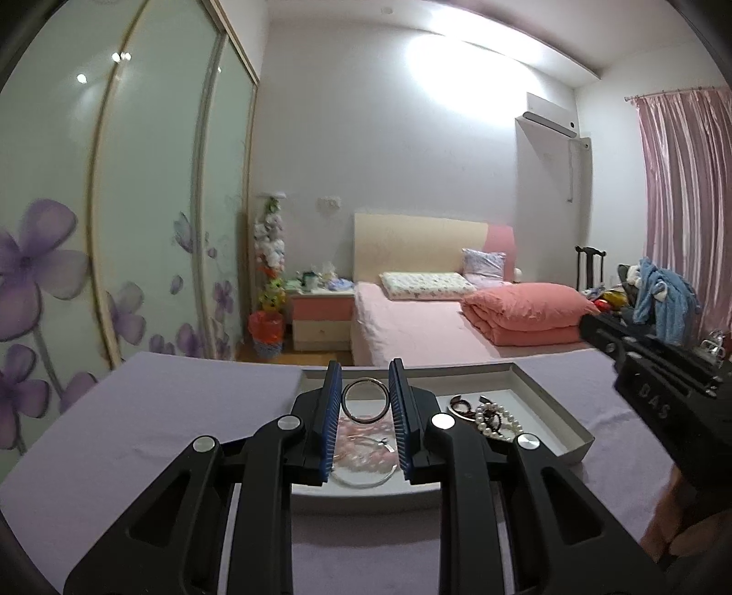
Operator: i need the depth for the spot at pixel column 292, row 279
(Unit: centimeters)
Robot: It's about 223.0cm away.
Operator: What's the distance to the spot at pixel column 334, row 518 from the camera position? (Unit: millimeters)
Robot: Close to 180mm.
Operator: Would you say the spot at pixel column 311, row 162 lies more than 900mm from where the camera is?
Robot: yes
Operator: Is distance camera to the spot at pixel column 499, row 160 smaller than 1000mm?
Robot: no
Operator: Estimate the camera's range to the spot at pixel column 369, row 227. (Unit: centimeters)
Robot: 215.2cm or so.
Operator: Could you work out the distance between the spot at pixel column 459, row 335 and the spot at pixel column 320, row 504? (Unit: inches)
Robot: That's roughly 50.1in.
